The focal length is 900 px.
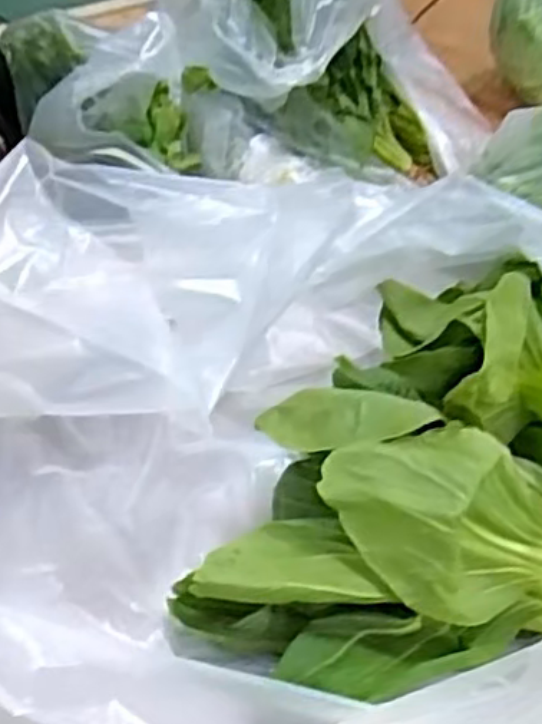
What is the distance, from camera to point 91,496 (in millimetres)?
497

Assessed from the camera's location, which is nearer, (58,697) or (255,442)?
(58,697)

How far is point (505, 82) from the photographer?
1.245 metres

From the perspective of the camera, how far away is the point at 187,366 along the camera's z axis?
0.403m

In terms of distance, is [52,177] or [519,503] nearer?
[519,503]

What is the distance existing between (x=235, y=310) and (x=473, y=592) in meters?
0.168

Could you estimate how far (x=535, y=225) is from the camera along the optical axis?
18.09 inches

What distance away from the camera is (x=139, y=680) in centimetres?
34.4

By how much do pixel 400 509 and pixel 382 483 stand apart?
1.5 cm

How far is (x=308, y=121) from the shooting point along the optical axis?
0.912m

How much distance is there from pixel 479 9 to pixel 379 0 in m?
0.652

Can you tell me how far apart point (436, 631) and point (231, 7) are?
2.217 feet

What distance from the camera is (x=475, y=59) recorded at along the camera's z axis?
56.36 inches

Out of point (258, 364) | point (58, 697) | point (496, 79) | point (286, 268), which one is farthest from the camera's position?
point (496, 79)

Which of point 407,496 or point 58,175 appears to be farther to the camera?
point 58,175

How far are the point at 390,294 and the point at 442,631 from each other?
24.8 cm

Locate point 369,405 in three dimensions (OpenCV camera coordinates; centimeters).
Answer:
(4.6, 2.1, 42.2)

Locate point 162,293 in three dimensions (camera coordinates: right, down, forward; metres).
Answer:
(-0.052, -0.032, 0.440)

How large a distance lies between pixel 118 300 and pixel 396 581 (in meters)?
0.180

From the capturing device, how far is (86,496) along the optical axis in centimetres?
49.5

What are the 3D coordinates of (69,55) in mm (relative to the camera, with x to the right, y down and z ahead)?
(-200, -299, 931)

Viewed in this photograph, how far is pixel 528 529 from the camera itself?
395 millimetres

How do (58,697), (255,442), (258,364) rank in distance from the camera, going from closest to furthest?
1. (58,697)
2. (255,442)
3. (258,364)
